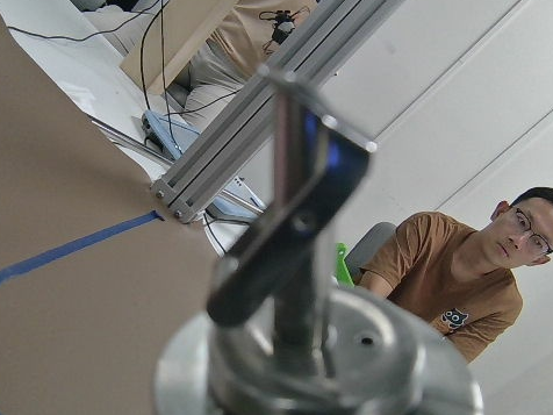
**Question:** How far off is the point at (521,7) from the point at (410,194)? In cm, please. Answer in JSON.
**Answer:** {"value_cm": 88.2}

**Question:** Please tell me the depth of the point at (524,181) as seen from the camera. In cm, please. Answer in JSON.
**Answer:** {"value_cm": 239.5}

**Question:** How far does the camera sit from the point at (315,345)? In cm, please. Answer in JSON.
**Answer:** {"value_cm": 14.8}

**Question:** Estimate the distance from the camera to the point at (277,269). In cm, please. Answer in JSON.
**Answer:** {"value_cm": 13.7}

**Question:** What's the distance to the point at (176,250) from the camera position? In cm, please. Answer in JSON.
**Answer:** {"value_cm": 60.2}

**Question:** Report the depth value at the point at (521,7). In cm, please. Answer in JSON.
**Answer:** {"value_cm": 231.6}

**Question:** Distance of the point at (410,194) from camera < 100 centimeters? Answer in JSON.
**Answer:** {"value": false}

